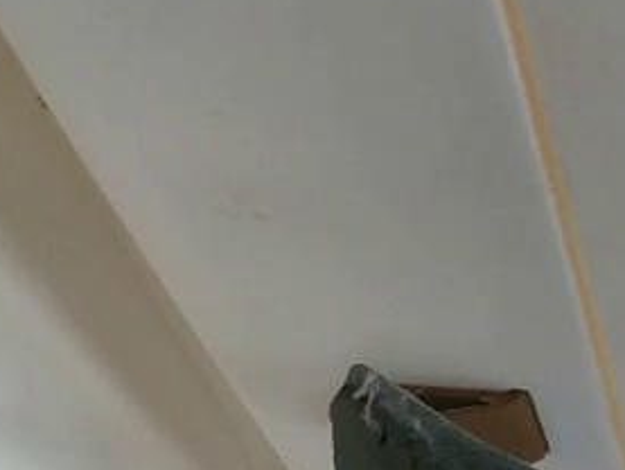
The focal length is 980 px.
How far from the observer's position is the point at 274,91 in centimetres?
14.0

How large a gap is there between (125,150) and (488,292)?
2.43 inches

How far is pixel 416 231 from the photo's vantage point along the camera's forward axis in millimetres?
154

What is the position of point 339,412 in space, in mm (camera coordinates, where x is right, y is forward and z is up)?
(4, 148, -27)

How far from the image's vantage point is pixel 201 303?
0.179 metres

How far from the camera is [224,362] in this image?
0.631ft

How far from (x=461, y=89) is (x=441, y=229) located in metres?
0.027

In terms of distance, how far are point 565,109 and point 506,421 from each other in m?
0.070

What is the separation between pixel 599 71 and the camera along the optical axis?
12.4 cm

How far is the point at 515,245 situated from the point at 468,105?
0.027 m

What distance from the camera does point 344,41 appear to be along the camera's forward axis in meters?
0.131

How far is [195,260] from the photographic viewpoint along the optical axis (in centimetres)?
17.1

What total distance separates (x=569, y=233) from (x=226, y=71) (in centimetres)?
5.4

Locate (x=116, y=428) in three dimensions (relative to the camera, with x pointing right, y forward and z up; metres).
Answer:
(-0.057, 0.274, -0.055)

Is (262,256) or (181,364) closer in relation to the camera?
(262,256)

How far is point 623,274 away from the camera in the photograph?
0.490 ft

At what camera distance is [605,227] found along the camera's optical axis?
14.3 cm

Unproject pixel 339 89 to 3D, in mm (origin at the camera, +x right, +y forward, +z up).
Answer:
(3, 136, 20)
